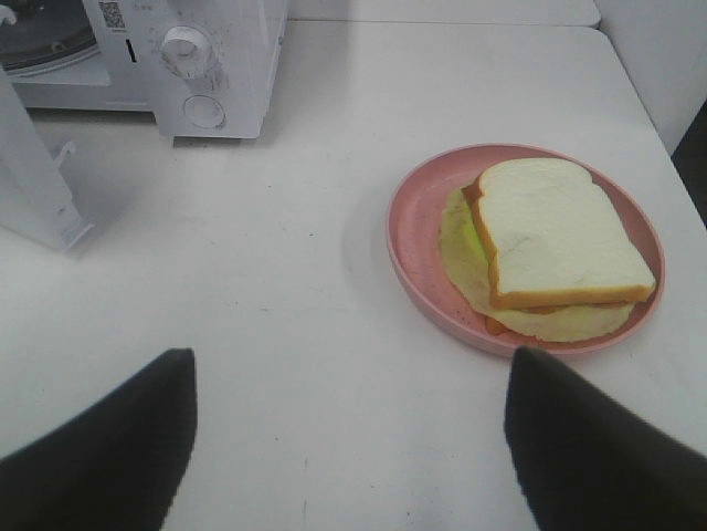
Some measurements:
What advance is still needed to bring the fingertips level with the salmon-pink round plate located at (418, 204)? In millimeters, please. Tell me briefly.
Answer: Roughly 350 mm ahead of the tips.
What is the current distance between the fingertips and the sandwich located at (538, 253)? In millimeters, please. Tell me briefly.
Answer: 298 mm away.
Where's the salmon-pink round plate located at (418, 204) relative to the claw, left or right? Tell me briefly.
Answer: Right.
